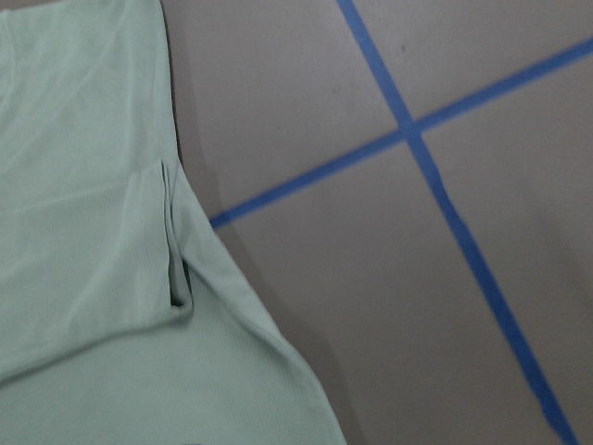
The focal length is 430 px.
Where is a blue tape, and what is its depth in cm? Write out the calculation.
Pixel: (392, 138)
Edges: (211, 224), (401, 135)
Apparent span = sqrt((401 - 211)**2 + (224 - 135)**2) = 210 px
Physical span ~ 14.6 cm
Distance = focal length * physical span / apparent span = 430 * 14.6 / 210 = 29.9 cm
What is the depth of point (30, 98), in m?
0.38
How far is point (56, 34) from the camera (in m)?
0.39
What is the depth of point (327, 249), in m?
0.28
